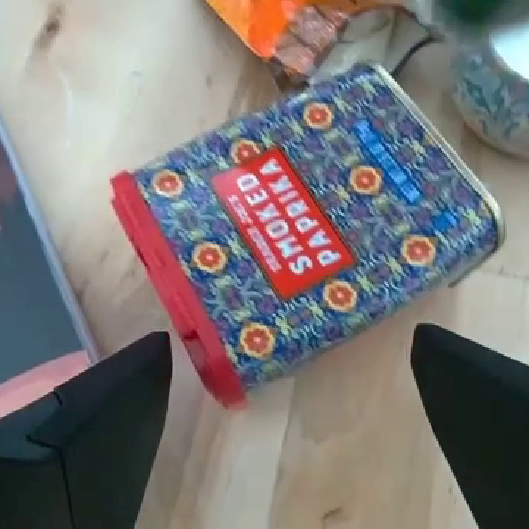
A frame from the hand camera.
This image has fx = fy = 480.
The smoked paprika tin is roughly 0.080 metres across.
